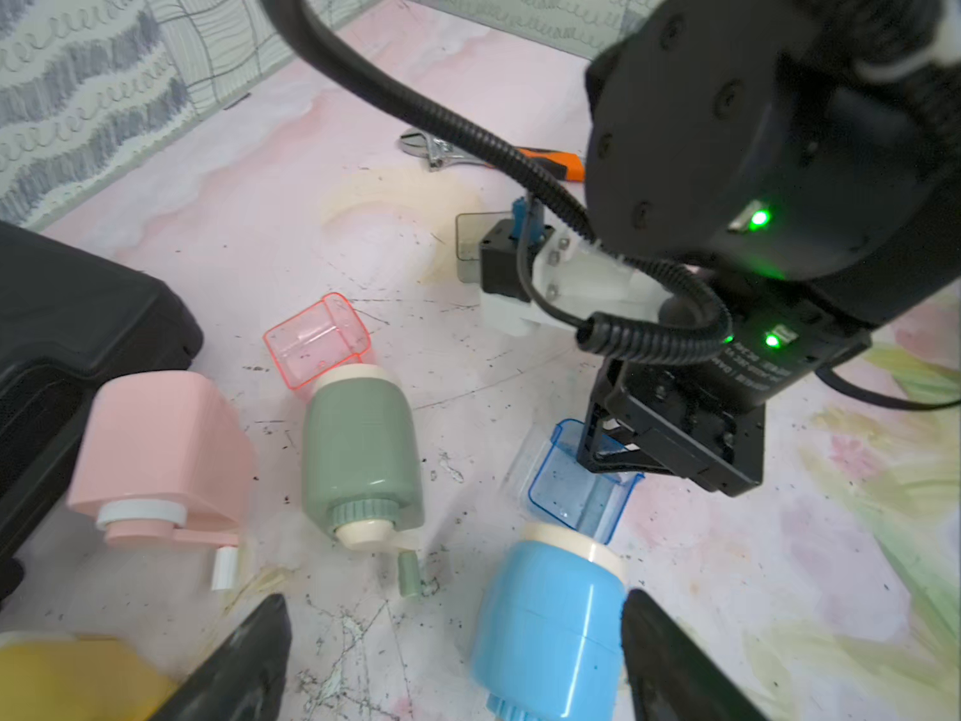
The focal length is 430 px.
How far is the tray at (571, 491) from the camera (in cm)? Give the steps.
True size ≈ 7.3 cm
Edges: (520, 448), (625, 504)
Size in pixels = √((625 − 520)² + (504 − 448)²) = 119 px
Distance from the camera = focal length × true size ÷ size in pixels = 430 × 7.3 ÷ 119 = 26.4 cm
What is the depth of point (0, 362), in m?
0.238
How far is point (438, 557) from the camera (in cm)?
25.4
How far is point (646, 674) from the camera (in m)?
0.084
